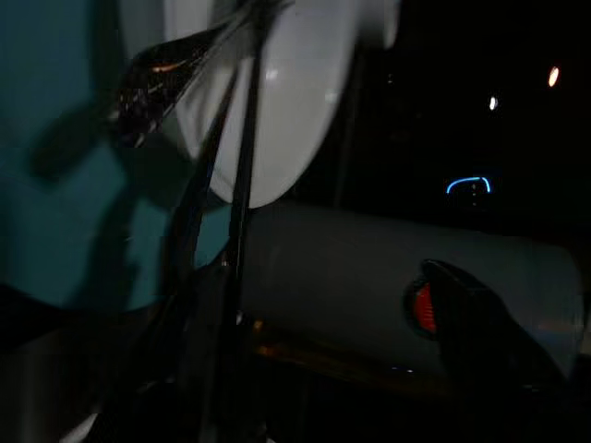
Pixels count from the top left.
(1) What's the distance from my viewpoint to point column 365, row 233 (cm)? Number only.
Solution: 29.8
(2) Assess if point column 61, row 147 is at a larger distance from the camera than point column 347, row 305. Return a boolean.
Solution: False
(3) Tell me how far into the scene point column 562, row 325 sits, measured from the camera. (Unit: cm) Number only.
Solution: 23.4
(4) From where the camera stands, is point column 47, row 122 or point column 205, row 99 closer?
Solution: point column 47, row 122
(5) How far away does point column 289, row 80 sit from the point where this was shot (cm)? Number only.
Solution: 21.9
